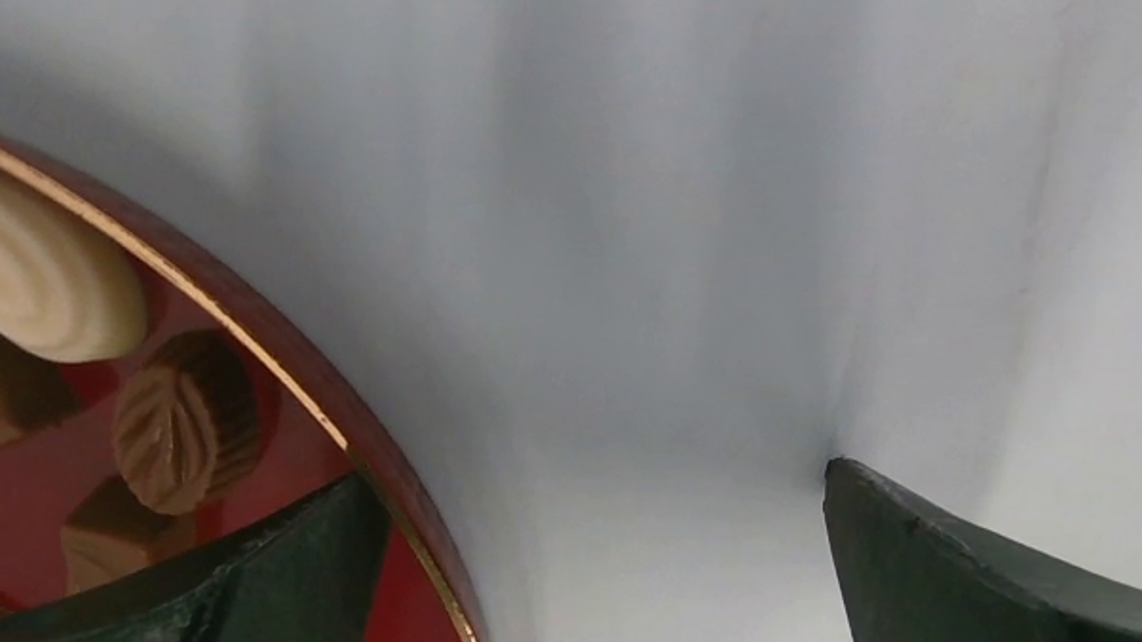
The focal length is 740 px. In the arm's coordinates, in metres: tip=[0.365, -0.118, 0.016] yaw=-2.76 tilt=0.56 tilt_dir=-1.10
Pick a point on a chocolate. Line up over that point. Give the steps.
Chocolate: pixel (187, 407)
Spot straight below the gripper: (607, 465)
Error right in the picture ~ -0.073 m
Error up in the picture ~ 0.021 m
Picture right, in the arm's axes = (cos(yaw), sin(yaw)) = (cos(-2.76), sin(-2.76)) = (-0.928, -0.372)
Picture up, in the arm's axes = (-sin(yaw), cos(yaw)) = (0.372, -0.928)
Move = error right * picture right + error up * picture up = -0.073 * (-0.928, -0.372) + 0.021 * (0.372, -0.928) = (0.076, 0.008) m
New position = tip + move = (0.365, -0.118) + (0.076, 0.008) = (0.441, -0.110) m
Length of the move = sqrt(0.076**2 + 0.008**2) = 0.076 m
Lined up before the move (within 0.02 m)? 0.076 >= 0.02, so no
